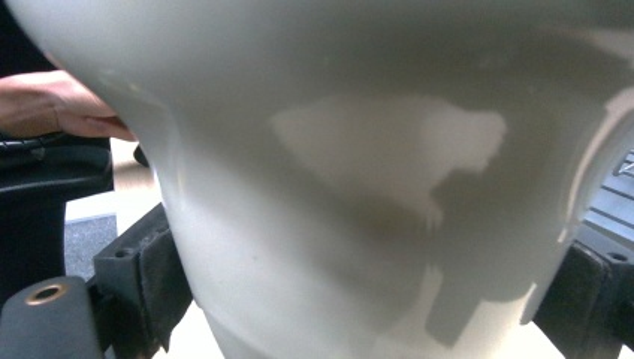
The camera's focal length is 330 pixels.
depth of the point at column 24, row 87
A: 0.143 meters B: 0.805 meters C: 0.254 meters D: 0.452 meters
Answer: C
Distance from the point at column 48, row 148 to the point at column 24, row 87?
A: 0.162 meters B: 0.338 meters C: 0.077 meters
Answer: C
camera distance: the point at column 109, row 189 less than the point at column 598, row 210?
A: Yes B: No
Answer: B
What is the range offset of the point at column 48, row 148 behind the point at column 181, row 262?
A: 0.235 meters B: 0.391 meters
Answer: A
Not the pixel distance, the real one: how far is the point at column 109, row 189 from the point at column 181, row 262?
A: 0.284 meters B: 0.137 meters
Answer: A
